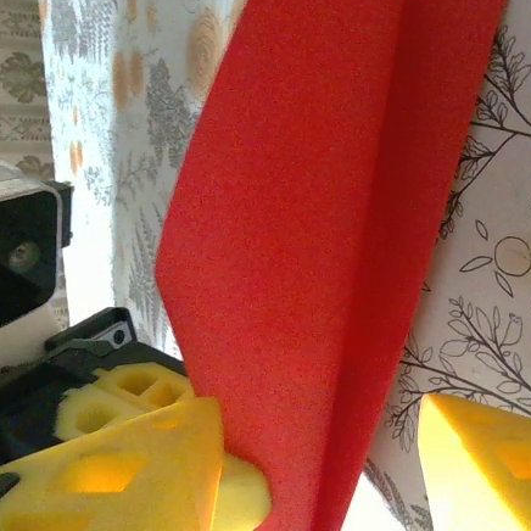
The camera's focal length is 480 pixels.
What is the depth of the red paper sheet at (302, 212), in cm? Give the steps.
Real size ≈ 6.2 cm
Opposite edges: (179, 177), (430, 250)
Size in pixels = √((430 − 179)² + (250 − 177)²) = 261 px
Distance from the camera = focal length × real size / size in pixels = 480 × 6.2 / 261 = 11.4 cm
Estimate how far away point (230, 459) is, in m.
0.128
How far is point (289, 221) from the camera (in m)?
0.105
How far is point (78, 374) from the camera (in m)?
0.147
